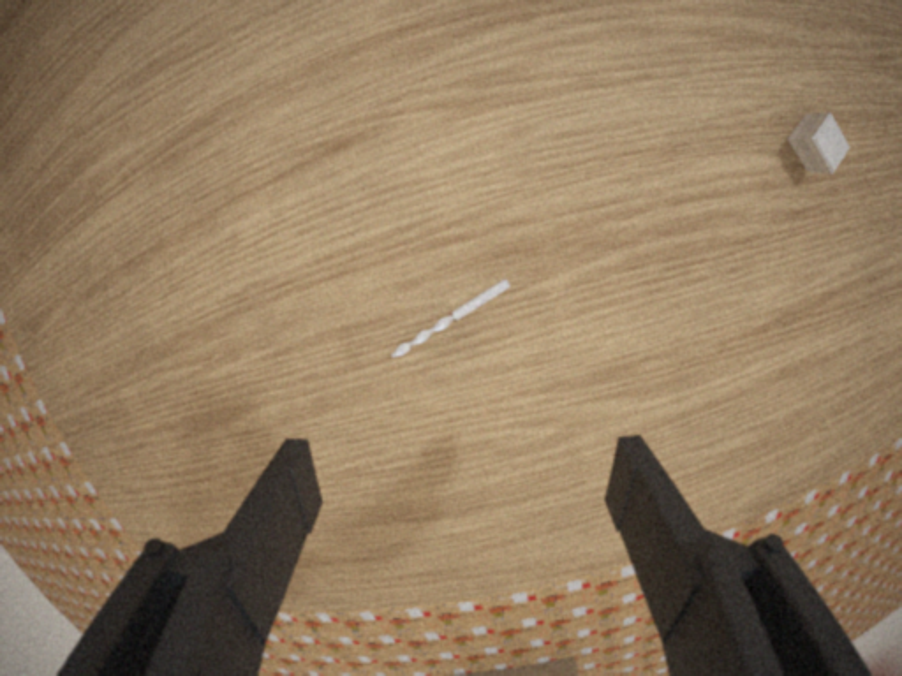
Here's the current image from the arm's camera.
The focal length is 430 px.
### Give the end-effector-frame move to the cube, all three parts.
right by 17.6 cm, up by 11.7 cm, forward by 7.3 cm

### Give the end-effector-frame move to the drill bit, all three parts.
left by 0.3 cm, up by 1.6 cm, forward by 9.4 cm

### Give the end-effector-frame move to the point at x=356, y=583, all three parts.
left by 7.7 cm, down by 19.8 cm, forward by 10.1 cm

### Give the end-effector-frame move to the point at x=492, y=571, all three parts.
right by 2.4 cm, down by 17.3 cm, forward by 10.0 cm

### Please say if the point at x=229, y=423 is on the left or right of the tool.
left

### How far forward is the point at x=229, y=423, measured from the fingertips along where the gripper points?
approximately 10.0 cm

